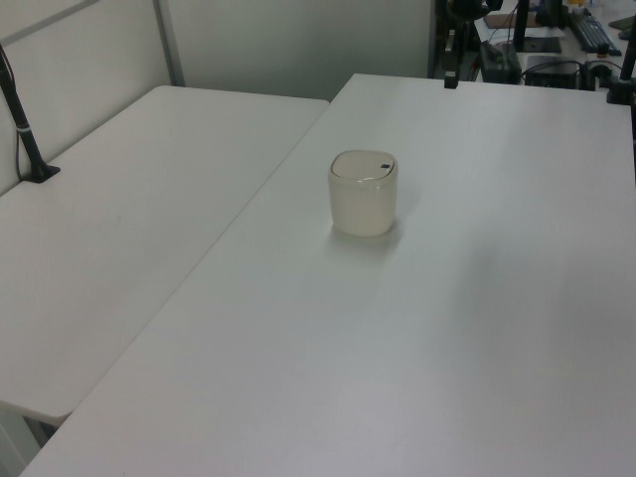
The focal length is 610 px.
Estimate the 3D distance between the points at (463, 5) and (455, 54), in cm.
7.3
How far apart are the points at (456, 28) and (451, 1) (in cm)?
4.3
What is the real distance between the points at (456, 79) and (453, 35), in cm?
9.5
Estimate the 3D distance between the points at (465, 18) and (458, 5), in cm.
2.4
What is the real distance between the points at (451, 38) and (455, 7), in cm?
4.8
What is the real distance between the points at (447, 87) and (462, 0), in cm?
16.4
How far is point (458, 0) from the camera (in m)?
0.935
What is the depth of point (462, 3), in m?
0.936
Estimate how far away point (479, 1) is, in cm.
94.6
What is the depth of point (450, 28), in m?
0.965
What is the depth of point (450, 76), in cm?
104.0
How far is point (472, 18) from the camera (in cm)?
95.6
